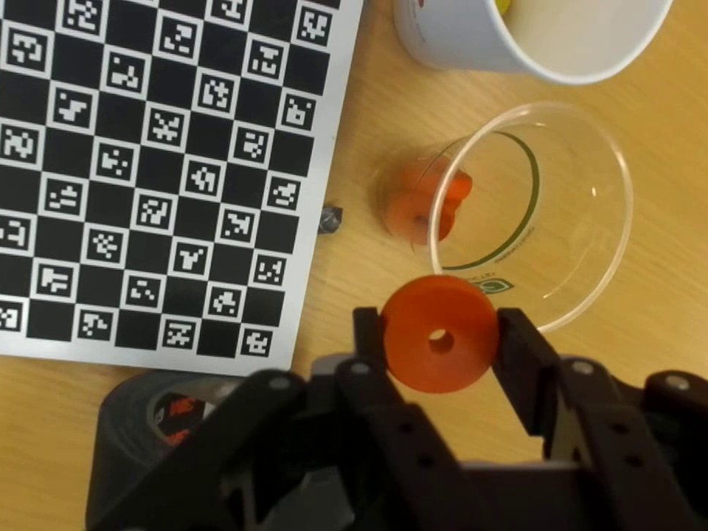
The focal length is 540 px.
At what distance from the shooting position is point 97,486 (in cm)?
20.9

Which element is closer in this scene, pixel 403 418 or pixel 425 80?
pixel 403 418

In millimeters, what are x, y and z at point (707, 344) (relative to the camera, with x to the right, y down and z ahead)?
(266, 60, 413)

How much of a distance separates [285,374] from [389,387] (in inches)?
0.92

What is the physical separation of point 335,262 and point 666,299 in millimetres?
247

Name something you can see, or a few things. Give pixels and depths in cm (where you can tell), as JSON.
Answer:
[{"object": "clear cup", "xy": [568, 222]}, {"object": "orange disc", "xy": [442, 361], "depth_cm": 15.7}]

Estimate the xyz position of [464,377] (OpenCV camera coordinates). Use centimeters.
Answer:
(3.2, 3.3, 15.9)

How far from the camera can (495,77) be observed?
0.307 m

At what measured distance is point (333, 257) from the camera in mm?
304

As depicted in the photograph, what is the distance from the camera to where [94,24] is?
22.9cm

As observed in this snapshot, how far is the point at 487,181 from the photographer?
0.322 meters

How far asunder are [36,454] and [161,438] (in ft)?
0.366

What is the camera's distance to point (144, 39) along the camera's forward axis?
236 millimetres

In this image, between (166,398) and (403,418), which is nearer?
(403,418)

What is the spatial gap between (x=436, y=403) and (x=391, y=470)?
0.278 metres

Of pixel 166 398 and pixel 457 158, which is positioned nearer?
pixel 457 158

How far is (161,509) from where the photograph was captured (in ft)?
0.271

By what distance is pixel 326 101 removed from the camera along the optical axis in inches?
10.26
